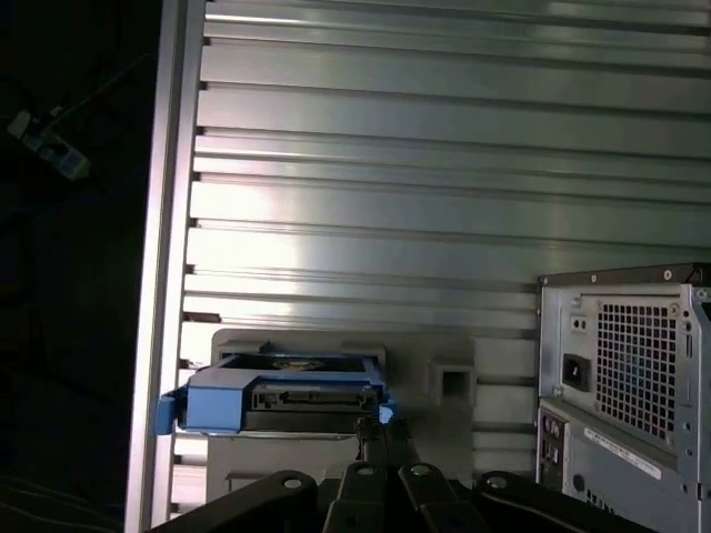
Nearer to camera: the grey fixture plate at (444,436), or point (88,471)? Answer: grey fixture plate at (444,436)
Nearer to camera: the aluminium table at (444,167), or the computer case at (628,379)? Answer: computer case
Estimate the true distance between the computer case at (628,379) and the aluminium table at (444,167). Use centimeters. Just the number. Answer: 21.2
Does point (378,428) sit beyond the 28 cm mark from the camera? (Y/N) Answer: N.
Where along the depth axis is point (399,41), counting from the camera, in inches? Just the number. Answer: 15.1
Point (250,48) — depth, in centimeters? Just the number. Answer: 37.9
